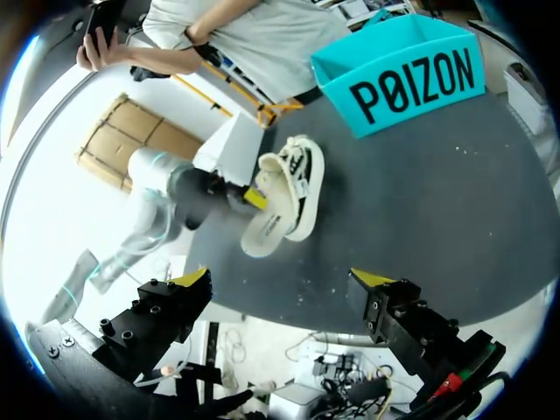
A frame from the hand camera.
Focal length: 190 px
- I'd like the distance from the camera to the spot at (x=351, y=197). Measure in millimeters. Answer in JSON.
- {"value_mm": 334}
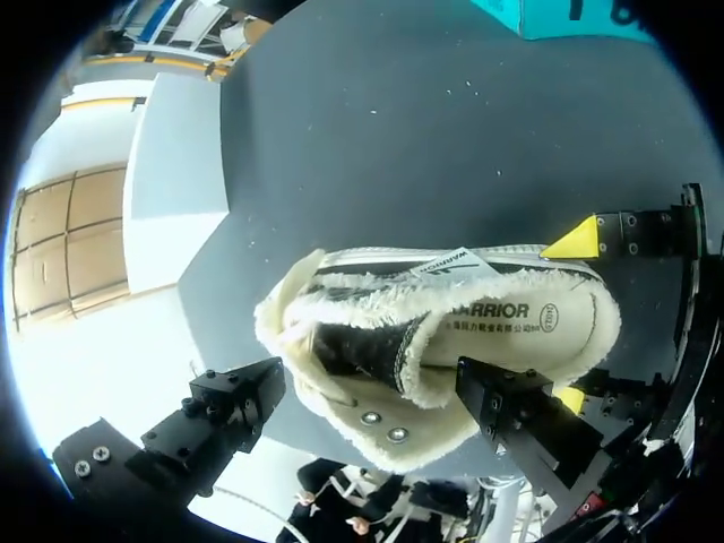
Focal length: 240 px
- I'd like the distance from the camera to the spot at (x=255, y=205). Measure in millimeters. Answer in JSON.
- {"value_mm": 239}
